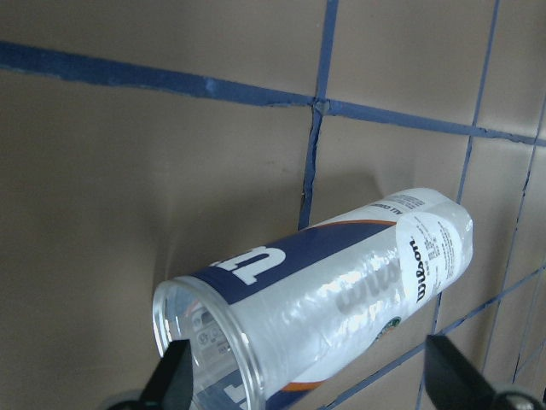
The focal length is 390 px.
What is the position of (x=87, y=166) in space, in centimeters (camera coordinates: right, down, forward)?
(-7.6, -1.5, 15.7)

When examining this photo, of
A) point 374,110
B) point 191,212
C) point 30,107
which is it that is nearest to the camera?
point 30,107

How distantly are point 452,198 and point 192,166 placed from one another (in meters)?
0.31

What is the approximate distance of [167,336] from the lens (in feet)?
0.62

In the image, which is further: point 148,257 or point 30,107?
point 148,257

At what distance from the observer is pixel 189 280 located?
16.3 cm

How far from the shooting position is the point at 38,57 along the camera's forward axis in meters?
0.14

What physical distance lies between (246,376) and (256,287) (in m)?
0.03

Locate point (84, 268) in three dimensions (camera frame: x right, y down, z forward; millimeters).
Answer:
(-81, 27, 166)

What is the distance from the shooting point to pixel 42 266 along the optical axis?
15.4 centimetres

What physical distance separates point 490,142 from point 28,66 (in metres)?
0.45

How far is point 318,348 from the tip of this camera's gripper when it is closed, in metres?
0.01

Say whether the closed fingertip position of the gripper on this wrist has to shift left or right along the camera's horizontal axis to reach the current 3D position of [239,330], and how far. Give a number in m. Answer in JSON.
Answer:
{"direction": "left", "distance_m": 0.026}

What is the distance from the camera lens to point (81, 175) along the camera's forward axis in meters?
0.16

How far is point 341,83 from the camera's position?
9.89 inches

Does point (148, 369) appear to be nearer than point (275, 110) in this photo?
Yes

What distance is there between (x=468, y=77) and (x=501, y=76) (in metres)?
0.08

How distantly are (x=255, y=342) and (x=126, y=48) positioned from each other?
126 millimetres

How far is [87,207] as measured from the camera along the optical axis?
0.527ft

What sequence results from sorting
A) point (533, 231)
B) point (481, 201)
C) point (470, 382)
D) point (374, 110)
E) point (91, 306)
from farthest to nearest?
point (533, 231) > point (481, 201) > point (374, 110) > point (91, 306) > point (470, 382)

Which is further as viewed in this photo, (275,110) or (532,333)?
(532,333)

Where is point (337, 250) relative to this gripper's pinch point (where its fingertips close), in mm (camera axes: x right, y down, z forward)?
(18, -36, 31)

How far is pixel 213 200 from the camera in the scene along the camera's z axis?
0.666 ft

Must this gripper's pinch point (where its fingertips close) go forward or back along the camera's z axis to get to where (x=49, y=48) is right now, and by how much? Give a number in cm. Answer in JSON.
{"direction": "back", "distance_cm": 2.1}

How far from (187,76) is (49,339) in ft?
0.41

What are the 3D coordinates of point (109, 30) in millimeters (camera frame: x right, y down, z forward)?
(-64, -67, 152)

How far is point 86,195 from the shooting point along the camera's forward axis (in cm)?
16.0
